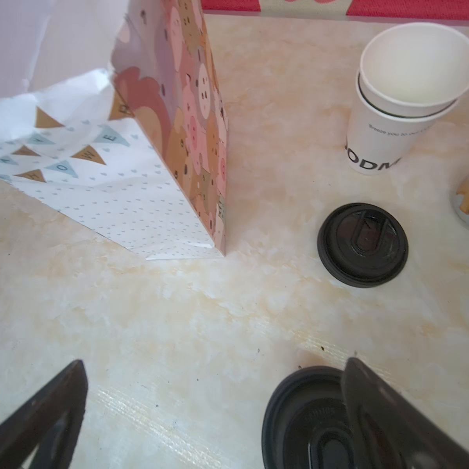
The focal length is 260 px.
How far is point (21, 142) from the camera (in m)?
0.121
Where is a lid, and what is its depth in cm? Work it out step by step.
Pixel: (362, 241)
Opposite edges: (333, 275), (392, 216)
Size in pixels = √((392 - 333)² + (275 - 216)²) = 83 px
Real size ≈ 8.5 cm
Distance = focal length × real size / size in pixels = 260 × 8.5 / 83 = 26.6 cm
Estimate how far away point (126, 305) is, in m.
0.348
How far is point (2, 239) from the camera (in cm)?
43.3
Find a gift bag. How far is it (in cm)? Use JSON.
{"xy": [70, 95], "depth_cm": 10.1}
